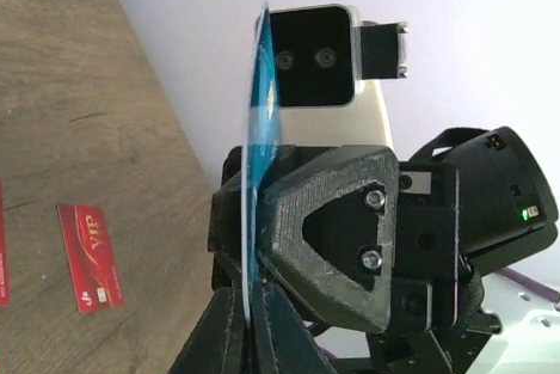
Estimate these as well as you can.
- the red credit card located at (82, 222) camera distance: 38.1 cm
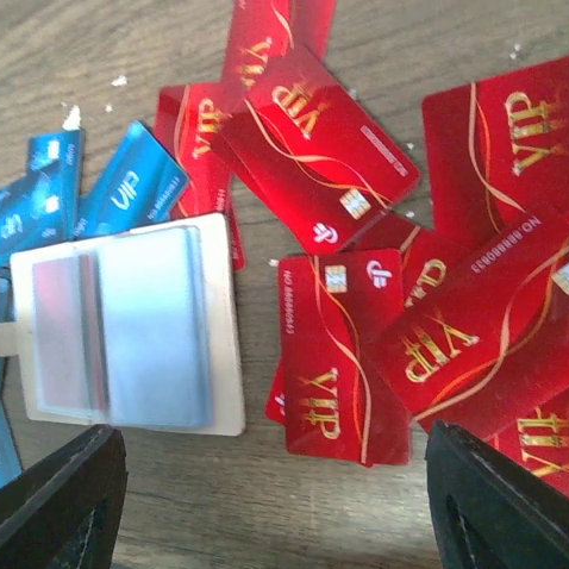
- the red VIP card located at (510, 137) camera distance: 16.6 cm
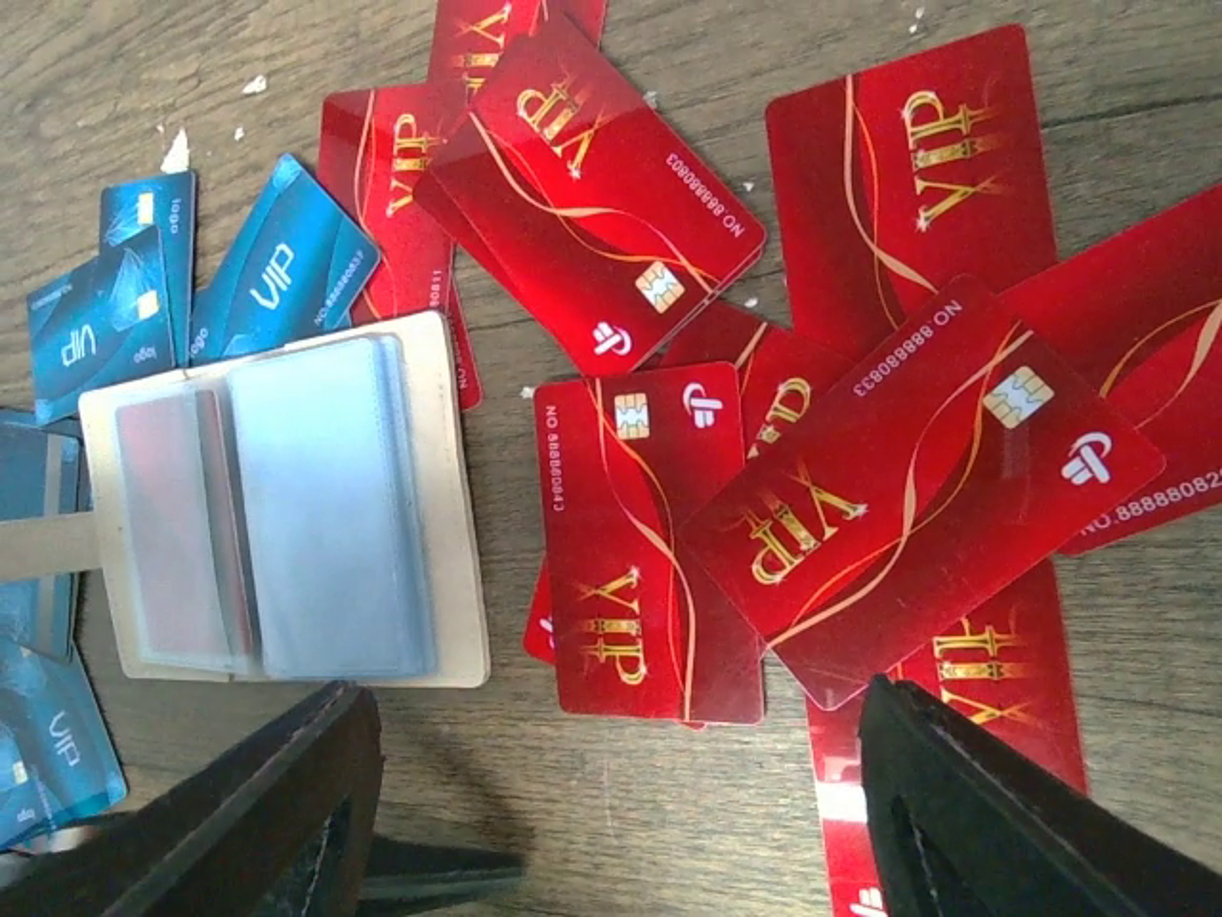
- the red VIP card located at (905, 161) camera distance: 15.9 cm
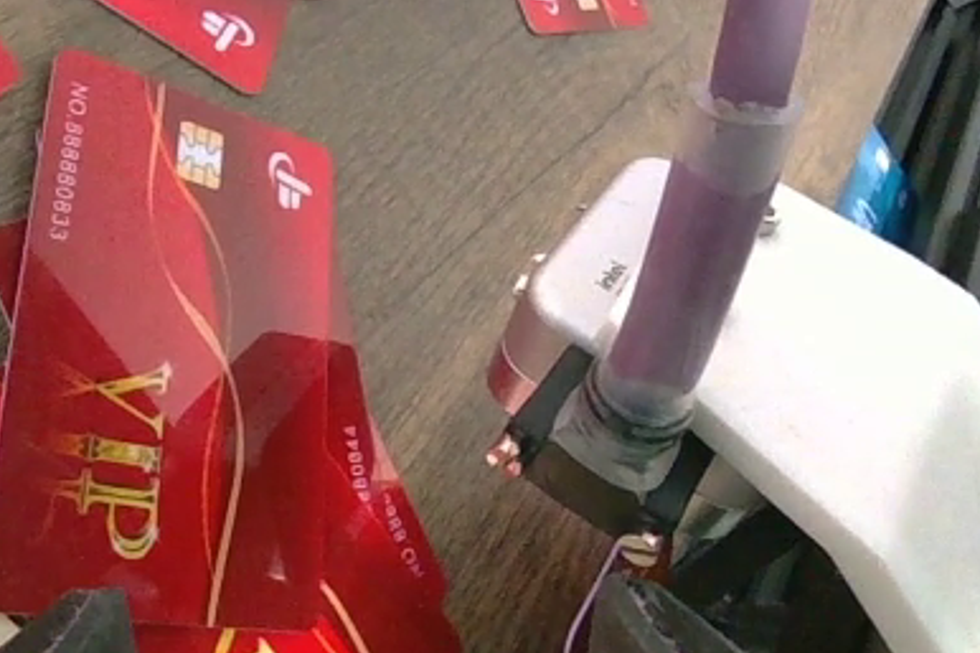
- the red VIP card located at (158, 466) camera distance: 14.7 cm
